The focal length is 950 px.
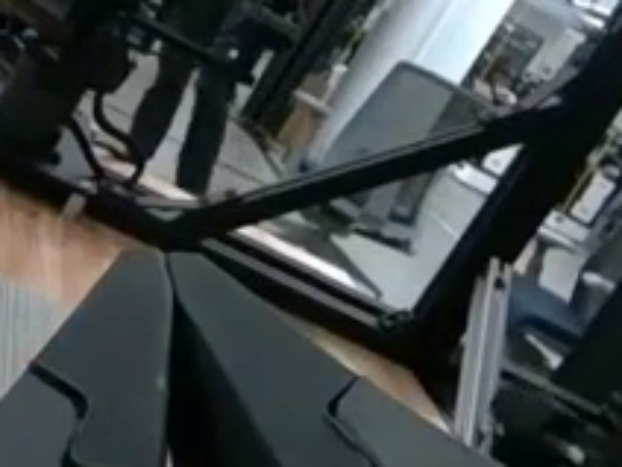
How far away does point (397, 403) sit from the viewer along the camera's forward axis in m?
0.08

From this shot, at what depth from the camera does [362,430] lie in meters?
0.07

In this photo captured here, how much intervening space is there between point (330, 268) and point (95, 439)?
2.567 feet

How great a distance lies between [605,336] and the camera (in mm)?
2499

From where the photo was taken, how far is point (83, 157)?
707 mm

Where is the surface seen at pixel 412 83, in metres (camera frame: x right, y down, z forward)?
(0.344, -0.545, 3.556)

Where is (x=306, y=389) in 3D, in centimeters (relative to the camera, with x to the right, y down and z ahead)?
(-0.1, 1.2, 7.5)

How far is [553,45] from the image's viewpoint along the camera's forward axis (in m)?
4.64

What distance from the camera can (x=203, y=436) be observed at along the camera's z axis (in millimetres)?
85

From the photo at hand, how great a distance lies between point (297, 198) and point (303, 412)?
657 mm

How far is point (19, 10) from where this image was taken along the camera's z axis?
0.64 meters

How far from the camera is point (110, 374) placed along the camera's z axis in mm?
74

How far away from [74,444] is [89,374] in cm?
1.1

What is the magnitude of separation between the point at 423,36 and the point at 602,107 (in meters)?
4.07

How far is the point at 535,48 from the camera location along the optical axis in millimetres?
4646

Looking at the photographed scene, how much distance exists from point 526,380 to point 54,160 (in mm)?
451

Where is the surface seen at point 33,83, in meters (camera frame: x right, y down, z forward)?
(-0.198, -0.106, 0.654)
